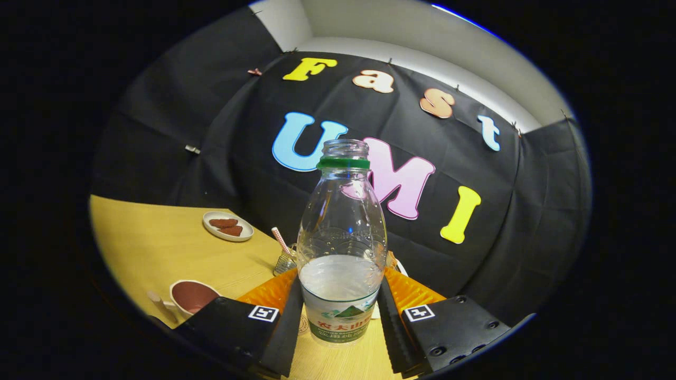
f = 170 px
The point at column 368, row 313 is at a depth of 99 mm.
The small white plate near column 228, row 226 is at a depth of 537 mm.
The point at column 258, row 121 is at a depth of 776 mm.
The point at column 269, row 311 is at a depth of 65 mm.
